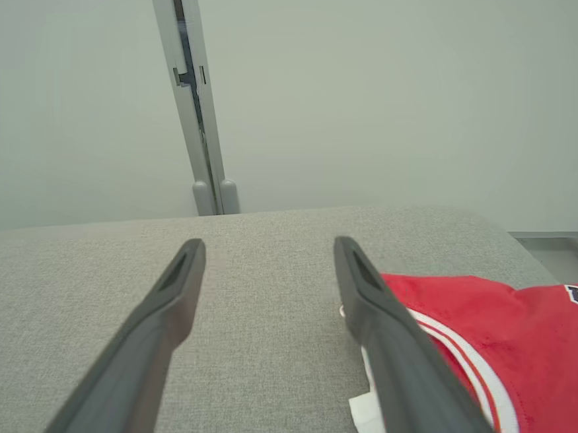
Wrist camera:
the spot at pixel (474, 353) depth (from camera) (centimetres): 21.2
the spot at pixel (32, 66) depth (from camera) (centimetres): 61.9
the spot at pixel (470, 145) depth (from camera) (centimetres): 75.8
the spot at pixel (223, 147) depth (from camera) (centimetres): 75.6
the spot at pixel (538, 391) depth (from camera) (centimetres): 19.6
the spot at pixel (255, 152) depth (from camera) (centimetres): 76.5
